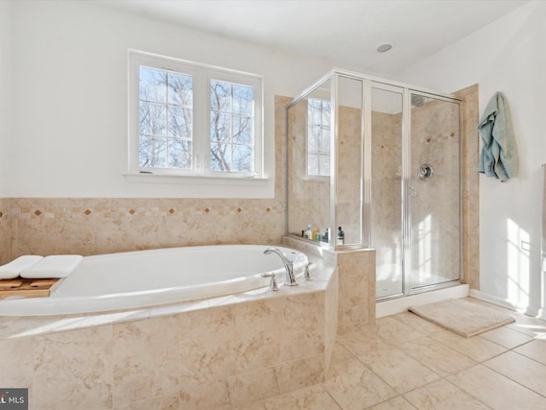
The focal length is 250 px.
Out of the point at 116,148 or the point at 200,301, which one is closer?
the point at 200,301

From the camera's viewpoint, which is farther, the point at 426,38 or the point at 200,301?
the point at 426,38

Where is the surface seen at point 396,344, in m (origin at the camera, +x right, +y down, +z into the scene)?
(0.82, 0.93, 1.71)

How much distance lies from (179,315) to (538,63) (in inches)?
125

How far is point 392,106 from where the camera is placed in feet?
7.57

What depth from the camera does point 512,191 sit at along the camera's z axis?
2.27m

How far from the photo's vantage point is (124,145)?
2.08 m

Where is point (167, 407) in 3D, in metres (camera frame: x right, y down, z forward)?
(-0.44, 0.85, 1.06)

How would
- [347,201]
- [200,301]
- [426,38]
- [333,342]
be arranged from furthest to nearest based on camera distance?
[426,38] > [347,201] > [333,342] > [200,301]

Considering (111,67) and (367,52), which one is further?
(367,52)

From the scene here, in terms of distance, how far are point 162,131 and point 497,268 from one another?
3.29 metres

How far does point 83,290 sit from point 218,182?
129cm

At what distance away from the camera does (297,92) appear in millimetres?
2747

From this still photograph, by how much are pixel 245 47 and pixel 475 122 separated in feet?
7.82

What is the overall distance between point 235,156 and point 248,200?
1.45 ft

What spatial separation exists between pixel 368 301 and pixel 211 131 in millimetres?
1998

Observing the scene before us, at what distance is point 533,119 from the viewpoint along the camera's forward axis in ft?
7.00

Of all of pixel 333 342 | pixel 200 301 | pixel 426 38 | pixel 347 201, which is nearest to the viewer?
pixel 200 301

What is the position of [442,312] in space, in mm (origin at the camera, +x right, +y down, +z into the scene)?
(1410, 893, 2143)

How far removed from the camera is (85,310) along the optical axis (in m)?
1.04

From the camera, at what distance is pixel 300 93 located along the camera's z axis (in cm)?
263

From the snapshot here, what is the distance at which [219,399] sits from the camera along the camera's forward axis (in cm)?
114

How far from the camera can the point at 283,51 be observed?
2681 millimetres
